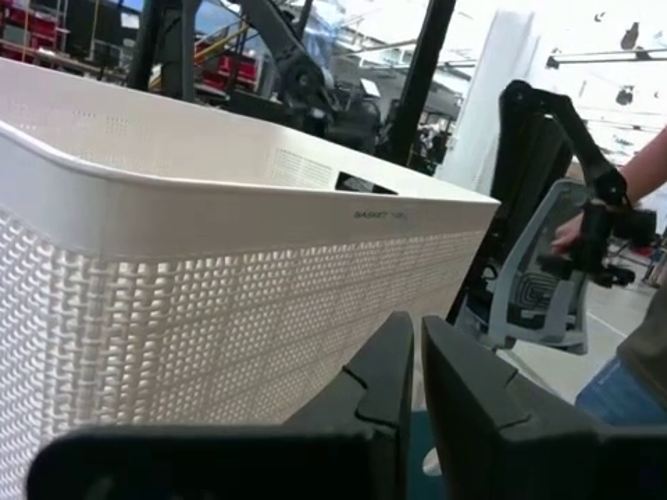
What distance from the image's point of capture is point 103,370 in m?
0.140

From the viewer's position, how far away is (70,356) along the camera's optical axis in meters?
0.137

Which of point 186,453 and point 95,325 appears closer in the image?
point 186,453

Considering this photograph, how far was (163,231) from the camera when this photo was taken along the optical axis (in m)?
0.132

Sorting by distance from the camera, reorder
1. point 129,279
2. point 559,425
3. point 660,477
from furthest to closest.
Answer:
point 129,279
point 559,425
point 660,477

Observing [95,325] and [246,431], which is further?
[95,325]

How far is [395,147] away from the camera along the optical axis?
2.549 ft

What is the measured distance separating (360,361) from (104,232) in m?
0.084

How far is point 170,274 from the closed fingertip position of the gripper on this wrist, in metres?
0.077

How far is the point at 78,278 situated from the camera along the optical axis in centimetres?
13.0

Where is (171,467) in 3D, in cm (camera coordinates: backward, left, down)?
(-3.7, 1.3, 1.7)

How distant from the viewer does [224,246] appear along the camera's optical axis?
0.149 metres

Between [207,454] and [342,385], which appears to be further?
[342,385]

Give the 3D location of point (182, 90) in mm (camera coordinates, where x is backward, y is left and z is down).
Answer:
(-679, 218, -232)

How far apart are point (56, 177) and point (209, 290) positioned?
0.177 feet

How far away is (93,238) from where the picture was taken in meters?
0.126

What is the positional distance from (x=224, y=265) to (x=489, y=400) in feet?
0.355

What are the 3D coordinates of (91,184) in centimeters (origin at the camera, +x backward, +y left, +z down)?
(-12.0, 6.1, -1.7)

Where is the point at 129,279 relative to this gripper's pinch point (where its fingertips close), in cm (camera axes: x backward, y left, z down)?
(-2.5, 7.8, -1.2)

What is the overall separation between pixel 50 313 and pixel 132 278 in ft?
0.084

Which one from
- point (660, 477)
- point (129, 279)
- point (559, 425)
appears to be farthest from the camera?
point (129, 279)

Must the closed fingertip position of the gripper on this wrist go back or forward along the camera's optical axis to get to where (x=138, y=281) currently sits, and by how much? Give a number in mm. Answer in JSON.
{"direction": "forward", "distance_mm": 26}

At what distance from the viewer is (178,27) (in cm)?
66.4

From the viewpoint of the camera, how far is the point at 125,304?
0.444 ft
